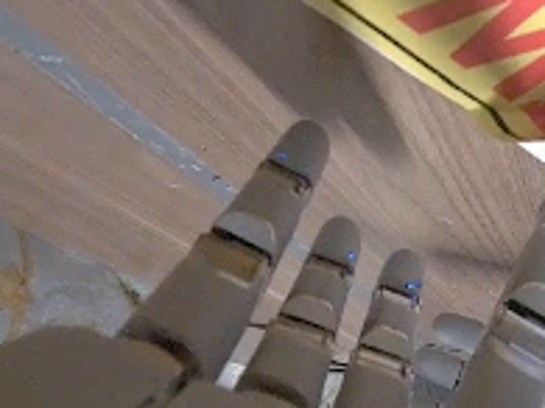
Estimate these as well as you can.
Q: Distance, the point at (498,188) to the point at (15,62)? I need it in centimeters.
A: 16.6
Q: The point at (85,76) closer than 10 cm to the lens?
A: No.
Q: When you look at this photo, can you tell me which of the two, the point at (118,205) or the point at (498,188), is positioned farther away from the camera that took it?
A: point at (118,205)
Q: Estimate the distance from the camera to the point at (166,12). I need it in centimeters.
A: 17.7
